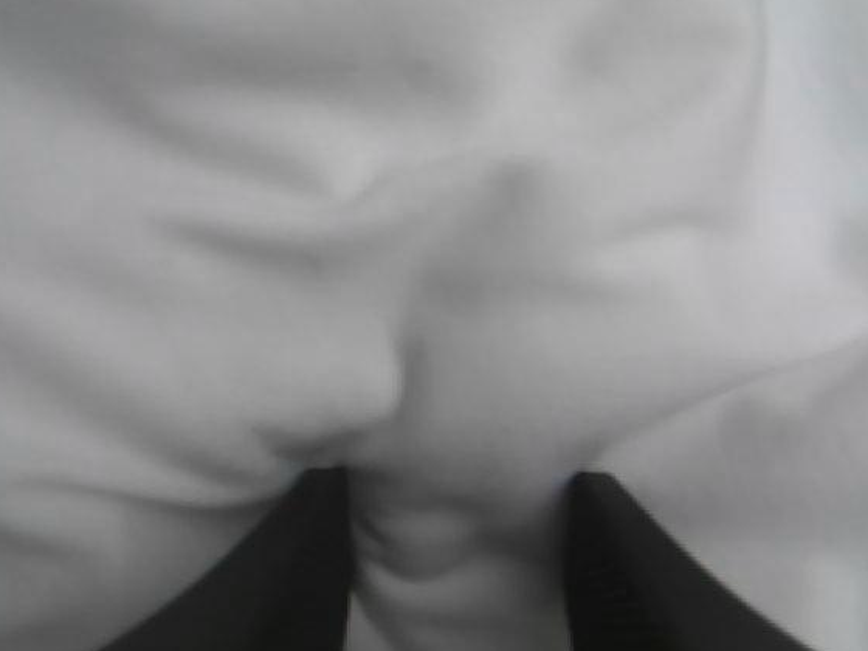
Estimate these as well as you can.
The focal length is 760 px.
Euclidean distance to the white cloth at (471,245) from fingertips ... 4.5 cm
